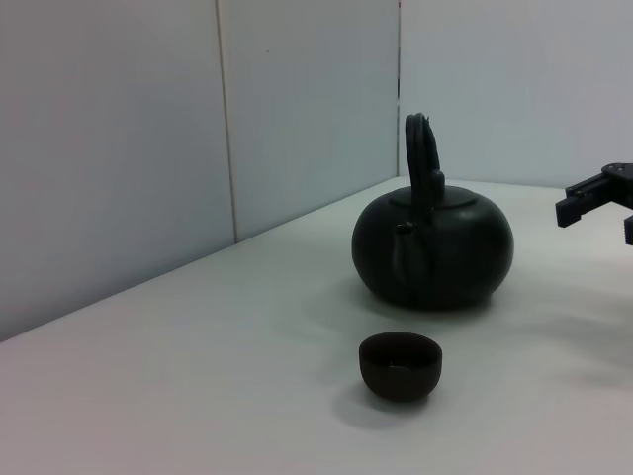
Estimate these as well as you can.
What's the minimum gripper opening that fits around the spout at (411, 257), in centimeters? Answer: around 2.8 centimeters
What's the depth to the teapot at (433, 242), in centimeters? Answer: around 45.5 centimeters
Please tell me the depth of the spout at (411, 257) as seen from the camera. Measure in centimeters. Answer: around 43.4 centimeters
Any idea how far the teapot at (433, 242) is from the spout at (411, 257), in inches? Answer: around 1.2 inches
